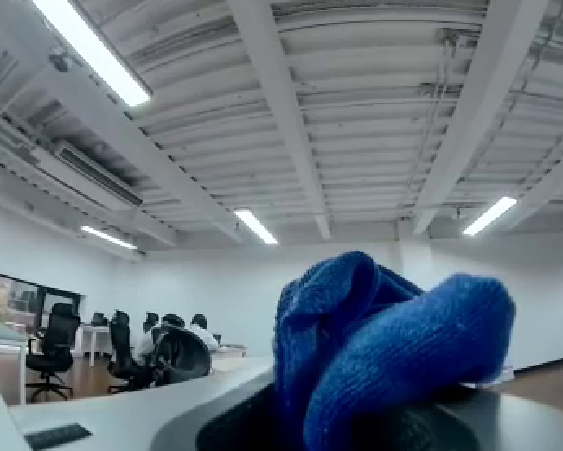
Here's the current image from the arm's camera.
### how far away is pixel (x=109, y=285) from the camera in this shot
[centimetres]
around 475.8 cm

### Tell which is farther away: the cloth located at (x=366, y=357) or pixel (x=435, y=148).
pixel (x=435, y=148)

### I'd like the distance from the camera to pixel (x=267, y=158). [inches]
around 109.3 in

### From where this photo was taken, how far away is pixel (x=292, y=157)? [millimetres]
around 2371 mm

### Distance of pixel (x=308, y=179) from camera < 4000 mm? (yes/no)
yes

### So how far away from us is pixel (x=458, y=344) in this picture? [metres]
around 0.056 m

